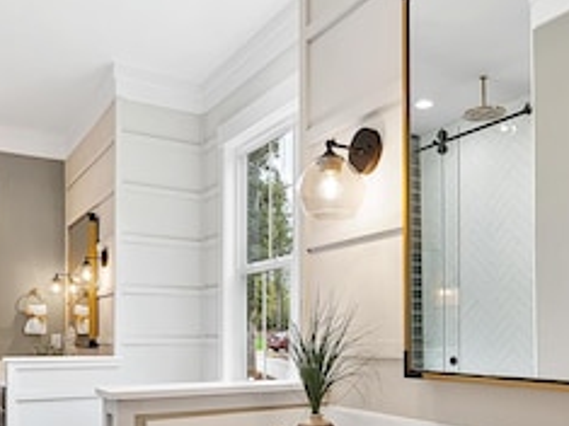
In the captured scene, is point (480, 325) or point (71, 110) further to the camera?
point (71, 110)

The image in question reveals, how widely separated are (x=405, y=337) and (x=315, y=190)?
0.52 metres

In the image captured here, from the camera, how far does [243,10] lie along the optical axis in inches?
137

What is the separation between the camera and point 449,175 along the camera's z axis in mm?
1488

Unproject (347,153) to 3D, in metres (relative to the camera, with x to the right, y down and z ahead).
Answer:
(0.19, -0.15, 1.83)

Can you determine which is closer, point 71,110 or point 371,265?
point 371,265

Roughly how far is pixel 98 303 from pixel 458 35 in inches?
141

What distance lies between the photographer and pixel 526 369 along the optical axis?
1179mm

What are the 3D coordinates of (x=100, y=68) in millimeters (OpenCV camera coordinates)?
(-1153, -855, 4233)

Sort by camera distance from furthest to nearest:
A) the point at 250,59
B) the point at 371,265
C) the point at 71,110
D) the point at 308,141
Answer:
the point at 71,110 > the point at 250,59 > the point at 308,141 > the point at 371,265

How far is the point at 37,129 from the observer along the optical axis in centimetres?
547

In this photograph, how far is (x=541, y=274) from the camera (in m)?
1.20

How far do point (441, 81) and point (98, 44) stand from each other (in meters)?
2.85

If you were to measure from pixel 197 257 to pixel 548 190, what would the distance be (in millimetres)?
3237

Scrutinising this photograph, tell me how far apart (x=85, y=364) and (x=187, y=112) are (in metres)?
1.81

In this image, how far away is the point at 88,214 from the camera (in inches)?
187

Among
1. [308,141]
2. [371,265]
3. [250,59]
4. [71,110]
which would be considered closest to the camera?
[371,265]

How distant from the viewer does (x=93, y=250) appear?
15.0ft

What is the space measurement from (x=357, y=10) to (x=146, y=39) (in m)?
2.17

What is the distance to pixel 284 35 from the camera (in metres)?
3.46

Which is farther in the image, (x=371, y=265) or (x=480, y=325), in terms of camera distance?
(x=371, y=265)

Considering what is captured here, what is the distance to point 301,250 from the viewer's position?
81.7 inches

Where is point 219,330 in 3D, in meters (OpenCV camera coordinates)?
(-0.41, 0.78, 3.86)
